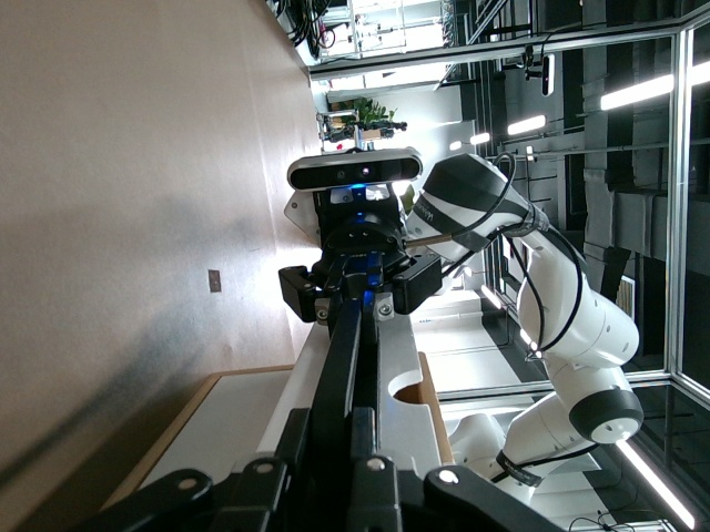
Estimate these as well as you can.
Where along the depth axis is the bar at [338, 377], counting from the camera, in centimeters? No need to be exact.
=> 17 cm
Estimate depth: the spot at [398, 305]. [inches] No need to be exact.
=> 12 in
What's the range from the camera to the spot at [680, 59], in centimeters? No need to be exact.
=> 138 cm
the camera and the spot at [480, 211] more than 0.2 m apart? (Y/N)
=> Y
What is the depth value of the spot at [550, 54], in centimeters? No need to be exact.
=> 134 cm
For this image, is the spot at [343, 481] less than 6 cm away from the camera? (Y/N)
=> N
